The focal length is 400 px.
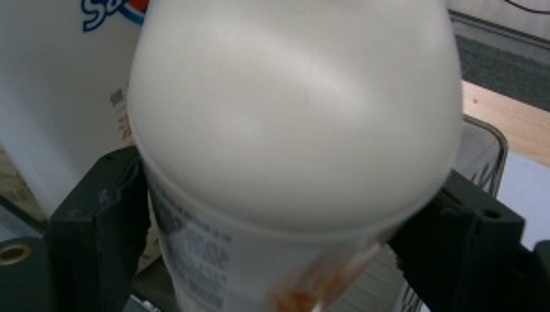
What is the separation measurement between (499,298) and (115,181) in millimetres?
75

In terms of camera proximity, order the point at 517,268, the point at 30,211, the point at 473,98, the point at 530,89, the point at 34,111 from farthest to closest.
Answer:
the point at 530,89 > the point at 473,98 > the point at 30,211 > the point at 34,111 > the point at 517,268

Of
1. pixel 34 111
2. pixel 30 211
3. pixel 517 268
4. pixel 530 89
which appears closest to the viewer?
pixel 517 268

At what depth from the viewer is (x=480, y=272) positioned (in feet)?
0.250

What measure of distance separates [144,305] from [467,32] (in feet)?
5.315

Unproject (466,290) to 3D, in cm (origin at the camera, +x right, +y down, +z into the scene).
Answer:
(3.4, 2.4, 7.7)

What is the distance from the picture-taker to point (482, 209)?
3.02 inches

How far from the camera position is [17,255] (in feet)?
0.205

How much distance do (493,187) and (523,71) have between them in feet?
4.751

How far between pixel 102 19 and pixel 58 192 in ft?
0.224

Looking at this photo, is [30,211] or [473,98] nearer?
[30,211]

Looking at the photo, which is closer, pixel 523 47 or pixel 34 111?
pixel 34 111

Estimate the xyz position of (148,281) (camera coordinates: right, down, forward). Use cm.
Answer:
(-6.8, 6.7, 20.9)

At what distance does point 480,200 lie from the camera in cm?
8.0

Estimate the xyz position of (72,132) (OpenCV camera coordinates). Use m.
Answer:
(-0.060, -0.007, 0.113)

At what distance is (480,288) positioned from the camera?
77 mm

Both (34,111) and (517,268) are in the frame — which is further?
(34,111)

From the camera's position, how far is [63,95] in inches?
4.06

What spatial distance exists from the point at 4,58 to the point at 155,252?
0.142 metres

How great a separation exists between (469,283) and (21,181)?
18.7 centimetres

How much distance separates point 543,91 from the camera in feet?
4.475

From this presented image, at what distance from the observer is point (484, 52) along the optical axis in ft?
4.746

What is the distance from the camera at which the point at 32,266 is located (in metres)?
0.059
